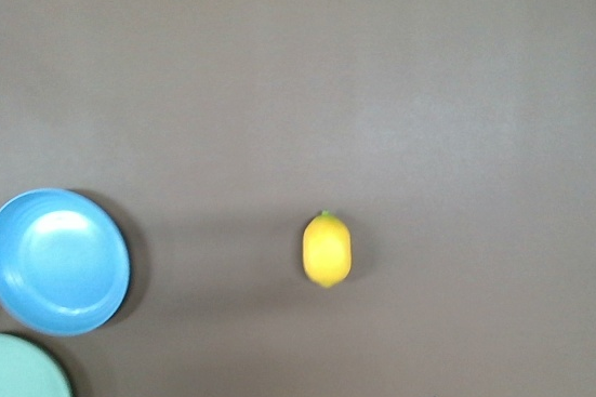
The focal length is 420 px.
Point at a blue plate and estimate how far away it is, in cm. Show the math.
Position in the image: (55, 256)
Opposite edges: (56, 189), (56, 334)
Size in pixels = 334 − 189 = 145 px
True size ≈ 19.7 cm
Distance = focal length × true size ÷ size in pixels = 420 × 19.7 ÷ 145 = 57.1 cm
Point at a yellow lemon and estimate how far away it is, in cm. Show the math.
Position in the image: (327, 256)
Opposite edges: (327, 211), (327, 287)
Size in pixels = 287 − 211 = 76 px
True size ≈ 9.2 cm
Distance = focal length × true size ÷ size in pixels = 420 × 9.2 ÷ 76 = 50.8 cm
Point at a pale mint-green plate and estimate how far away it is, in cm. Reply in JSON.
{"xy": [24, 396], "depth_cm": 60.4}
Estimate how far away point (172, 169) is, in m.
0.544
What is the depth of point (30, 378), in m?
0.598
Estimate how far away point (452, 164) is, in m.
0.521
